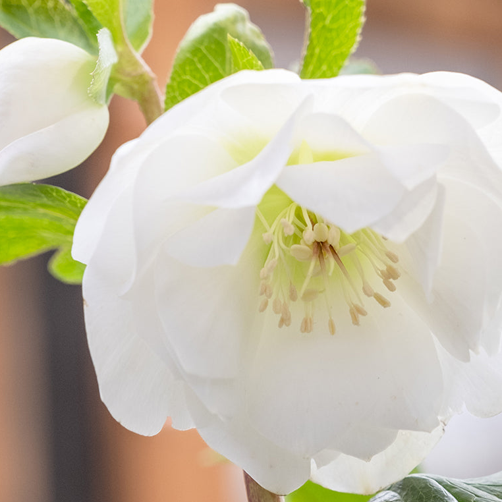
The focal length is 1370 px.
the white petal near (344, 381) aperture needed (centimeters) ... 2.5
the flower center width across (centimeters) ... 1.9
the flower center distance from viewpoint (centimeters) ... 20.3
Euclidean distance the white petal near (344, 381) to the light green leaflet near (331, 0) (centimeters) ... 5.3
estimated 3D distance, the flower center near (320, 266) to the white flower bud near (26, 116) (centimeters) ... 4.9
